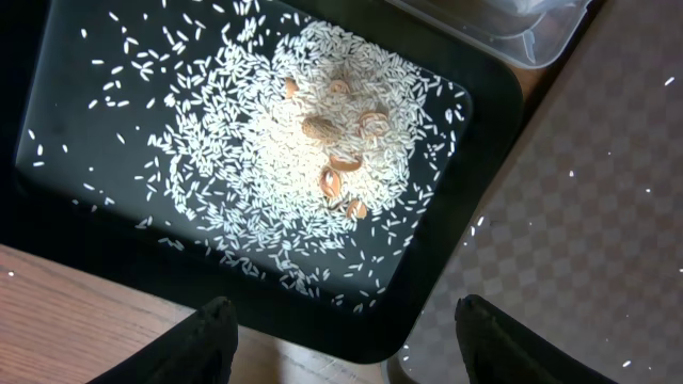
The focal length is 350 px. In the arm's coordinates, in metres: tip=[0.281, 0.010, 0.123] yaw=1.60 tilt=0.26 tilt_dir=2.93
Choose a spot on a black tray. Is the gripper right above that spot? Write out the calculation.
Black tray: at (48, 230)
Going straight down, the gripper lands at: (329, 205)
Offset right in the picture ≈ -0.161 m
Offset up in the picture ≈ -0.011 m
Picture right, in the arm's axes = (cos(yaw), sin(yaw)) = (cos(1.60), sin(1.60)) = (-0.029, 1.000)
Picture up, in the arm's axes = (-sin(yaw), cos(yaw)) = (-1.000, -0.029)
Move = offset right * picture right + offset up * picture up = -0.161 * (-0.029, 1.000) + (-0.011) * (-1.000, -0.029) = (0.016, -0.161) m
Goal = tip + move = (0.281, 0.010) + (0.016, -0.161) = (0.297, -0.151) m
Distance to move = sqrt(0.016^2 + (-0.161)^2) = 0.162 m
Lined up (within 0.02 m)? 0.162 >= 0.02, so no
